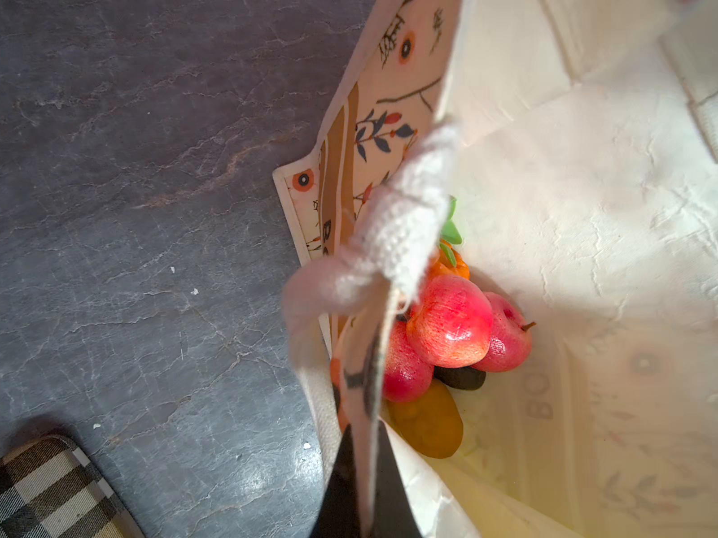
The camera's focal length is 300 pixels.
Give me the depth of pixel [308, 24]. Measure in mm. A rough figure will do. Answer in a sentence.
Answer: Pixel [308, 24] has a depth from the camera of 348 millimetres.
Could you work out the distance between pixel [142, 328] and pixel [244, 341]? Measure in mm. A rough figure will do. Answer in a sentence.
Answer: The 3D distance between pixel [142, 328] and pixel [244, 341] comes to 93 millimetres.
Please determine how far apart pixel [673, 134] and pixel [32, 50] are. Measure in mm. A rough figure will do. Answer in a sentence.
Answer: A string stretched from pixel [673, 134] to pixel [32, 50] would measure 526 millimetres.
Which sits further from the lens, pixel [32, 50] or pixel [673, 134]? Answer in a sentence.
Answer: When pixel [673, 134] and pixel [32, 50] are compared by camera distance, the farther is pixel [32, 50].
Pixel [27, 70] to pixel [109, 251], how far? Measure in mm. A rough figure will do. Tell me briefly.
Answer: Straight-line distance, pixel [27, 70] to pixel [109, 251]: 180 millimetres.
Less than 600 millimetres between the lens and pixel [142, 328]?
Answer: yes
